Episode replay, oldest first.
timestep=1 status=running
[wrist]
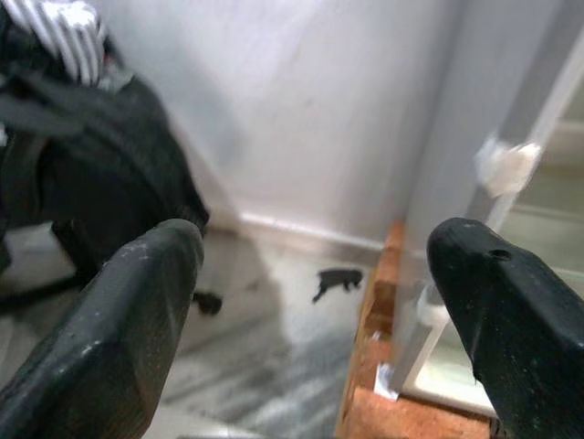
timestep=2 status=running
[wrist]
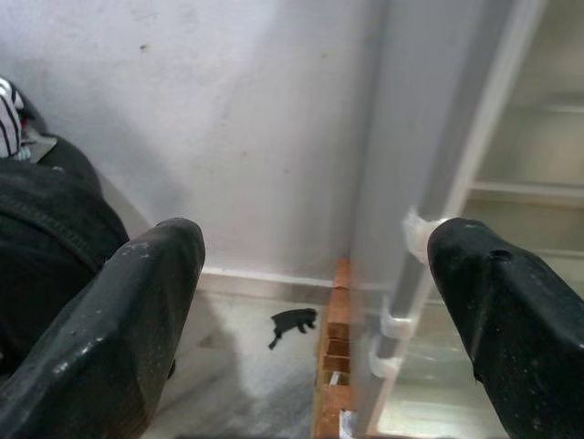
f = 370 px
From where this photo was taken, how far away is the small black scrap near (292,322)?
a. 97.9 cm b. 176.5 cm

a. 97.9 cm

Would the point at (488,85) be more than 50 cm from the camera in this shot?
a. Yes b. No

b. No

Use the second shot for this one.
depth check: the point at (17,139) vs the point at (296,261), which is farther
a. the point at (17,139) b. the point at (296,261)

b. the point at (296,261)

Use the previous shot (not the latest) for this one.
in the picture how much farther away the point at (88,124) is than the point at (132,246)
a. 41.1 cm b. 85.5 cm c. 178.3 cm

a. 41.1 cm

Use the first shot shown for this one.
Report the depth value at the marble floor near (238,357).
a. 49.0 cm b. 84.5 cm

b. 84.5 cm

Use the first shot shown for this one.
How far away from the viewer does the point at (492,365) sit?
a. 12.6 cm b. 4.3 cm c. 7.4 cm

c. 7.4 cm

